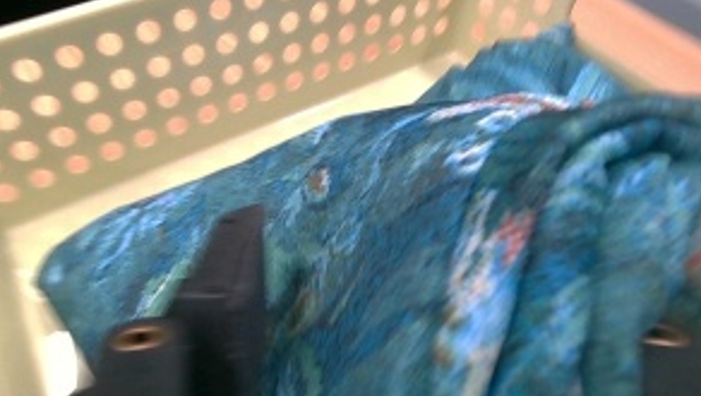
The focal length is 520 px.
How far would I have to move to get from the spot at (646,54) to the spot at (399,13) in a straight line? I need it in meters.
approx. 0.109 meters
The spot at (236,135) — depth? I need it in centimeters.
approx. 25.1 centimeters
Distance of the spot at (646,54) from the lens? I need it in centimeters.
approx. 21.7 centimeters
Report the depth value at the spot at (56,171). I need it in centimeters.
approx. 20.8 centimeters
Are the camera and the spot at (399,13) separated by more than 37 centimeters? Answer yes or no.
no
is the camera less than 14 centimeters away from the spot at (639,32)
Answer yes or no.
no
